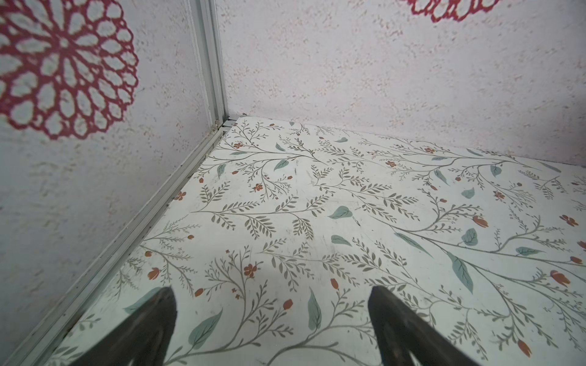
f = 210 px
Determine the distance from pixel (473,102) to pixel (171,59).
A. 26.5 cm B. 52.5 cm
B.
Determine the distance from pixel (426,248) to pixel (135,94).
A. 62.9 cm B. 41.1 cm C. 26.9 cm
B.
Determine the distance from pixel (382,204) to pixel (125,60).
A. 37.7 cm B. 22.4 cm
A.
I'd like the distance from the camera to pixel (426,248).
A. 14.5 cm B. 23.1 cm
B.
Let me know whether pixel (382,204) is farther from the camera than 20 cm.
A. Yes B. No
A.
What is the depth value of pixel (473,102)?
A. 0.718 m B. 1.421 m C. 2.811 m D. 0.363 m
D.
